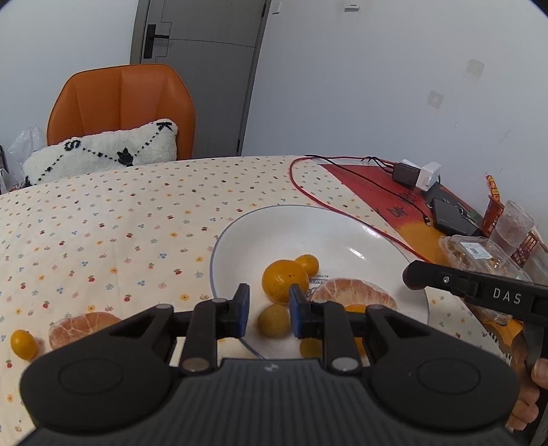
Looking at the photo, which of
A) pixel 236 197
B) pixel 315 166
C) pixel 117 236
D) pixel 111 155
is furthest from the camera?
pixel 111 155

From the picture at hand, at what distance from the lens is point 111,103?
0.606 meters

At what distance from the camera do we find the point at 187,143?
73.3 centimetres

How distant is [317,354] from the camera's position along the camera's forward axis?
0.164 metres

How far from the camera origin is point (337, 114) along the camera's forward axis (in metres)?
1.063

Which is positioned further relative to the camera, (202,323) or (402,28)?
(402,28)

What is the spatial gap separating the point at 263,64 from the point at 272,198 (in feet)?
5.116

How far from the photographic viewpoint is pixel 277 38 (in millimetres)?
1301

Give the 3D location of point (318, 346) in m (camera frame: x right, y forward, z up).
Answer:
(0.034, 0.167, -0.084)

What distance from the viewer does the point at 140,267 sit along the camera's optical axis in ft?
0.730

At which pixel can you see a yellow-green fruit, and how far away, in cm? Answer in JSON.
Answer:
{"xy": [274, 320], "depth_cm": 18.2}

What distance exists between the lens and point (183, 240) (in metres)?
0.266

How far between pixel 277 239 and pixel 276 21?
1690mm

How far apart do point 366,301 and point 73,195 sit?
39.8cm

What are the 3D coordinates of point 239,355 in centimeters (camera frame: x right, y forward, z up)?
(-2.4, 17.7, -9.6)

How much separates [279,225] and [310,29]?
1.331m

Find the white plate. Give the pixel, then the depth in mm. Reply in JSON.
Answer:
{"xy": [219, 254], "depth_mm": 210}

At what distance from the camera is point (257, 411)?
44 mm

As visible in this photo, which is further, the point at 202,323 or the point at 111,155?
the point at 111,155
